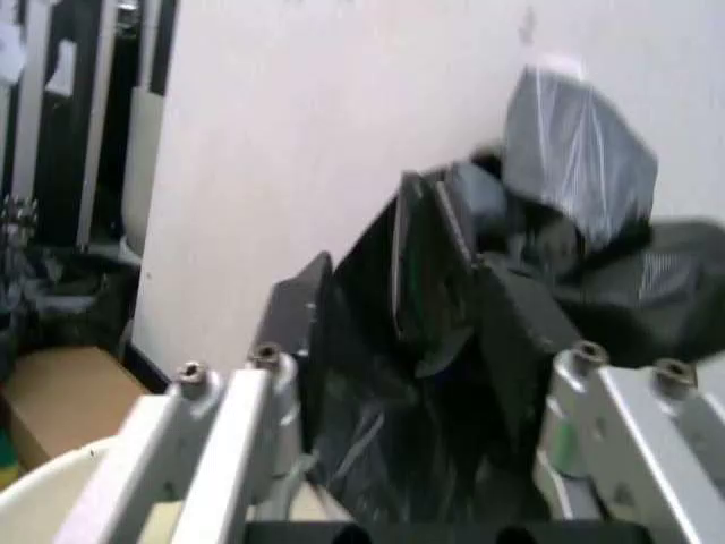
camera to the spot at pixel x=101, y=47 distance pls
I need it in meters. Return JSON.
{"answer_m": 1.05}

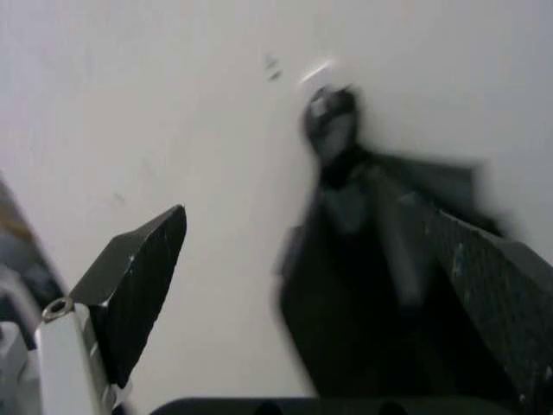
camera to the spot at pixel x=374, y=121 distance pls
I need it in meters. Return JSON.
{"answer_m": 0.34}

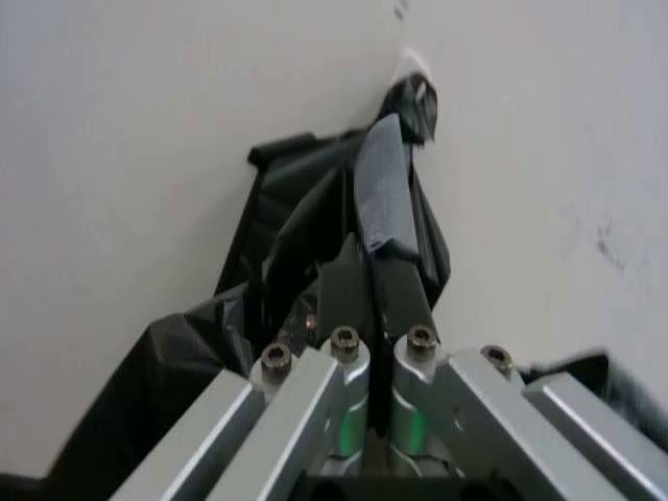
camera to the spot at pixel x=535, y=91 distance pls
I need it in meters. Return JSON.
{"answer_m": 0.54}

